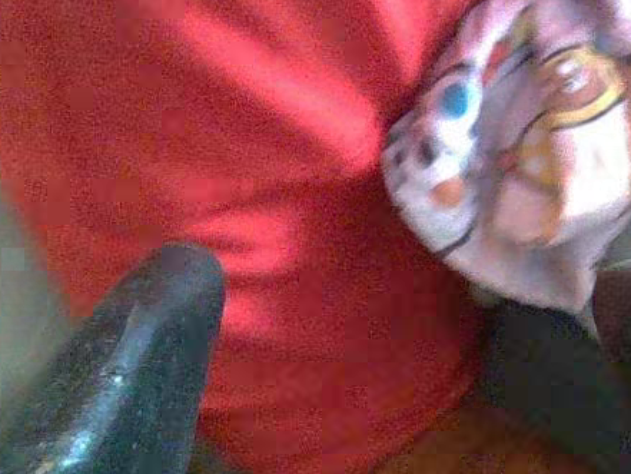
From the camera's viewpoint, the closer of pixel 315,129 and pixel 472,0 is pixel 315,129.
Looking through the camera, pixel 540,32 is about 42.7 centimetres away.
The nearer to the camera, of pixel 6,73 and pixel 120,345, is pixel 120,345.
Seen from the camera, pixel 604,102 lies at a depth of 38.1 centimetres.
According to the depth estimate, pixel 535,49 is 42.7 centimetres from the camera.
